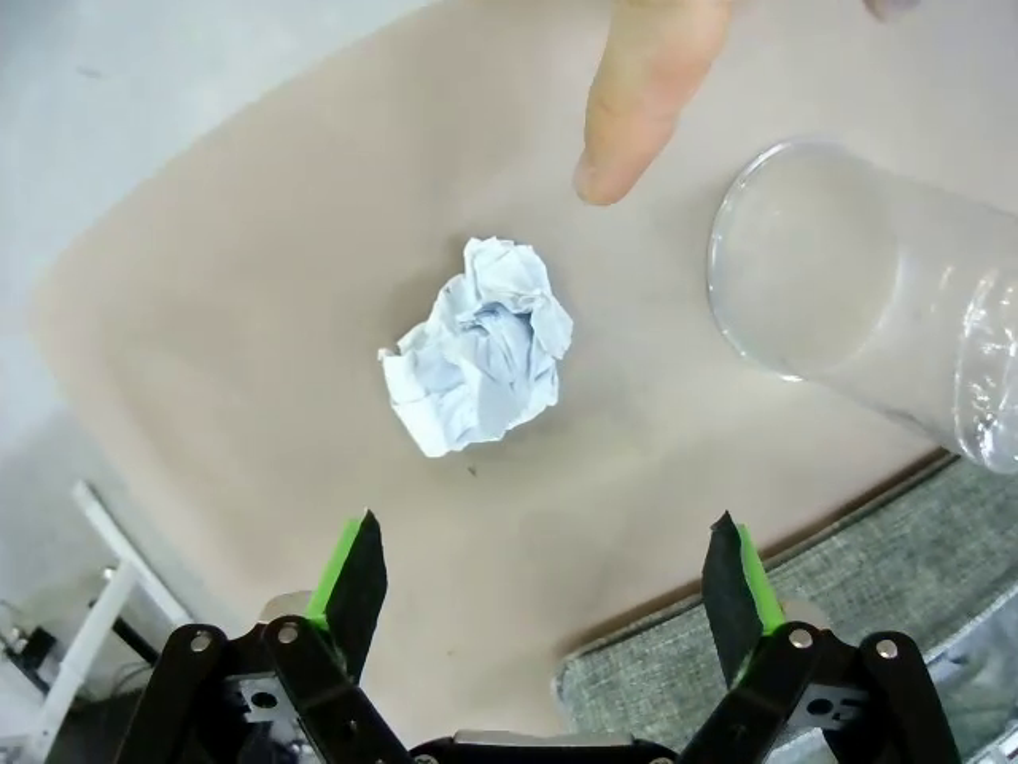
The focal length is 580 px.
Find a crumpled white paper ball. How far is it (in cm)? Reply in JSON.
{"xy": [477, 366], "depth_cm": 14.9}
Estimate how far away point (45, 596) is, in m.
1.25
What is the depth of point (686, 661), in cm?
20.9
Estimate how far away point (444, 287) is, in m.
0.17
